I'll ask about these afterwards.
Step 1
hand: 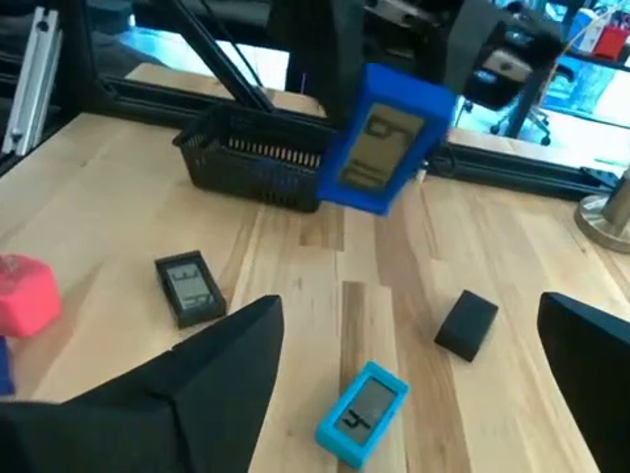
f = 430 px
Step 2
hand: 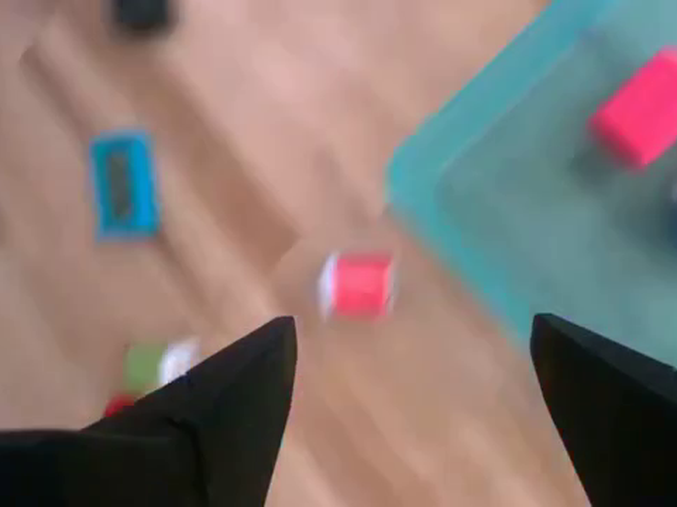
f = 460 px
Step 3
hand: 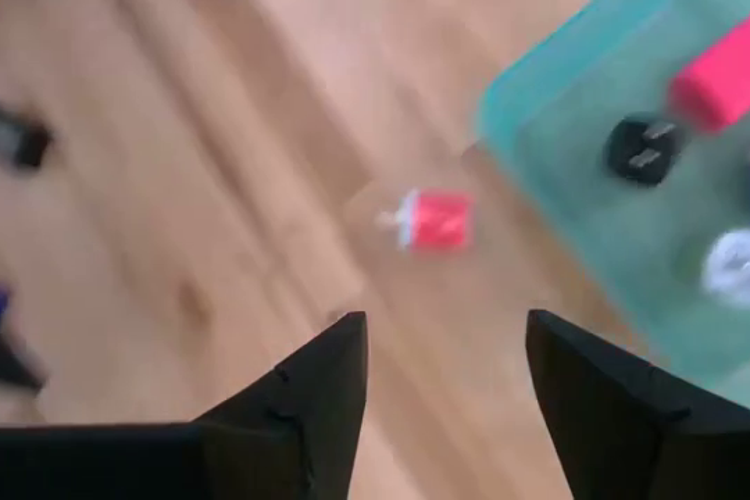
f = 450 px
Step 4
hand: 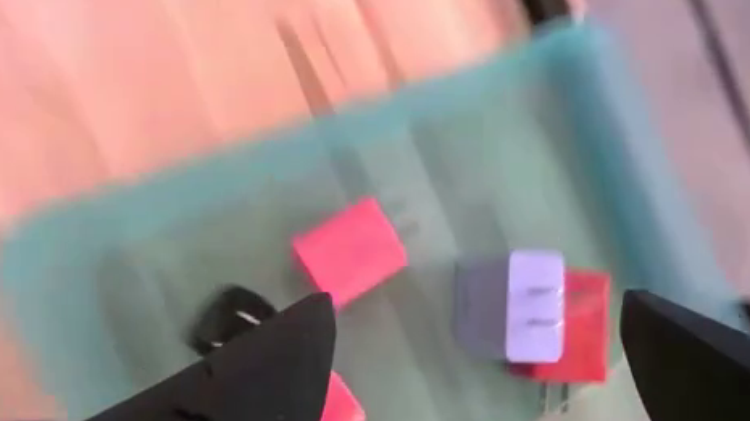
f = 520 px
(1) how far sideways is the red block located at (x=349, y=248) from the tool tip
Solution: left: 0.047 m
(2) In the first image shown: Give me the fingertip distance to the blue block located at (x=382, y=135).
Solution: 0.068 m
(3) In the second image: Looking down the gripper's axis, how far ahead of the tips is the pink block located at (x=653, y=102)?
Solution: 0.106 m
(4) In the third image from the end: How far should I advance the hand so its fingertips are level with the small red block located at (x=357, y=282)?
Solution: 0.119 m
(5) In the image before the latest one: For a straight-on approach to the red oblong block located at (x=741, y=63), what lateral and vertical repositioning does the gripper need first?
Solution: right: 0.126 m, up: 0.063 m
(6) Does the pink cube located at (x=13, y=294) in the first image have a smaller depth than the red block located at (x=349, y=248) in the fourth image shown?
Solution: no
